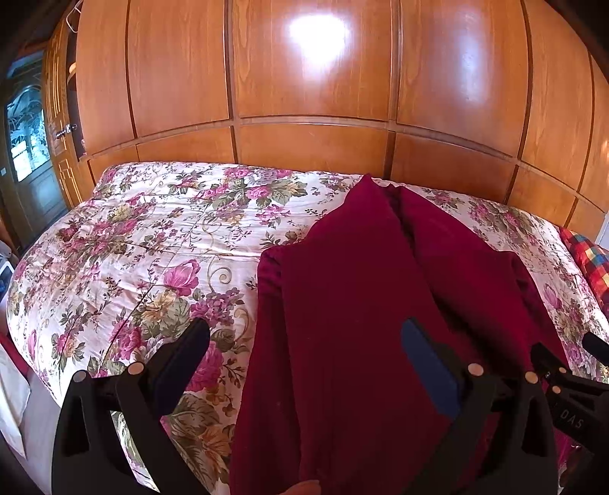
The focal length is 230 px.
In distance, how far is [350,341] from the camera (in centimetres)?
17.0

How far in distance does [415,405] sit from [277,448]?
9.9cm

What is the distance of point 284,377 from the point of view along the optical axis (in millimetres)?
160

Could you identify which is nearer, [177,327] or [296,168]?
[177,327]

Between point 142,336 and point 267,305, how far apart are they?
0.15 meters

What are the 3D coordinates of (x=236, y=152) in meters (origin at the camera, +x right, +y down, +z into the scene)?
(-0.180, -0.274, 0.570)

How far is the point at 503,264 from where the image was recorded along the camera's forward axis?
228 millimetres

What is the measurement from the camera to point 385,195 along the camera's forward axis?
1.242ft

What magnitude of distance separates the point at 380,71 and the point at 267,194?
14.88 inches

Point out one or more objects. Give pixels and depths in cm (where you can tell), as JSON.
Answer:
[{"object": "floral bedspread", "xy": [145, 244], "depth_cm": 34.0}, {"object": "plaid pillow", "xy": [586, 259]}, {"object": "dark red garment", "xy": [362, 312], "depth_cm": 19.1}, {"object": "glazed door", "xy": [27, 152]}]

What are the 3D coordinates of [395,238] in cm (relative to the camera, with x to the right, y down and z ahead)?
(11.3, -2.0, 27.6)

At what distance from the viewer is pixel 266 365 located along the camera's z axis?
0.17 meters

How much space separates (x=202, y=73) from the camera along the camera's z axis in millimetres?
421

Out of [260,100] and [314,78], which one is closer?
[314,78]

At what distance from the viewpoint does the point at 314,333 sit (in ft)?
0.58

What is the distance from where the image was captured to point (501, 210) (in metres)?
0.42

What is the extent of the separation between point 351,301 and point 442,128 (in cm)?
49.6

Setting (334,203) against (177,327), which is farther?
(334,203)
